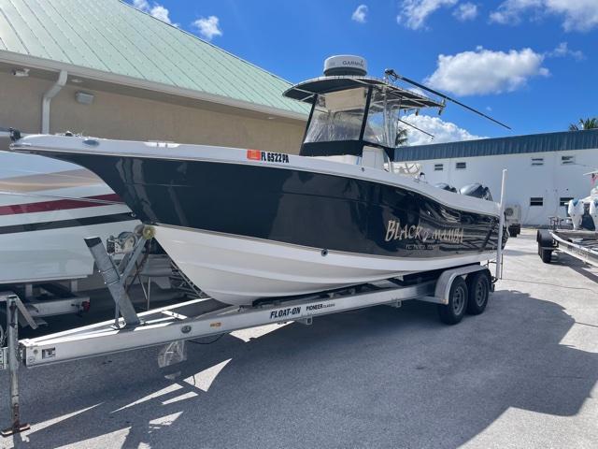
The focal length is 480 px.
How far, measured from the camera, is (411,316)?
6.87 meters

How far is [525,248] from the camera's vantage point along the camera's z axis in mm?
17234

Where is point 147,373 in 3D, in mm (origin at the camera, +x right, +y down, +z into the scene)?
(-1452, 1425, 4555)

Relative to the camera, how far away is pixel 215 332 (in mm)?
4105

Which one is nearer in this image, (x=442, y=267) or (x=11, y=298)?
(x=11, y=298)

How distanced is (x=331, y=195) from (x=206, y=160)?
4.26 ft

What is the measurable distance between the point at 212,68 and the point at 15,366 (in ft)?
25.2

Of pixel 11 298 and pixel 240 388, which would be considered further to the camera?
pixel 240 388

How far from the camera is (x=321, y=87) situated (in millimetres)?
6234

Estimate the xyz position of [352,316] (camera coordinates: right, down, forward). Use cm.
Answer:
(76, 131, 678)

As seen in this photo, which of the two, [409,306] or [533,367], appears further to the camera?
[409,306]

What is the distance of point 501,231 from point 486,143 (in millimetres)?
26421

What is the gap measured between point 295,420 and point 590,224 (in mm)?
14336

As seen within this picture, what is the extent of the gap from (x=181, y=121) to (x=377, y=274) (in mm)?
5059

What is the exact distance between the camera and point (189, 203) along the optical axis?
3.82 metres

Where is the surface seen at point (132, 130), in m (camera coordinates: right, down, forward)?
(-2.82, -1.59, 8.05)

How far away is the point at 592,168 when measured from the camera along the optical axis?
27906mm

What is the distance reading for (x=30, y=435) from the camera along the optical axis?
330 centimetres

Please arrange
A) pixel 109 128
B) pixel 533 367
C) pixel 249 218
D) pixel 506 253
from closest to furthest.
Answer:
pixel 249 218, pixel 533 367, pixel 109 128, pixel 506 253

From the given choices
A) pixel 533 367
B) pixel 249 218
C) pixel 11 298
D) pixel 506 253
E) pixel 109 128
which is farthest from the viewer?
pixel 506 253

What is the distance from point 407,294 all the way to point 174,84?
15.9 ft

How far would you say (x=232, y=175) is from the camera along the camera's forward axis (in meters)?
3.93

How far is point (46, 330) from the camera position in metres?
5.54
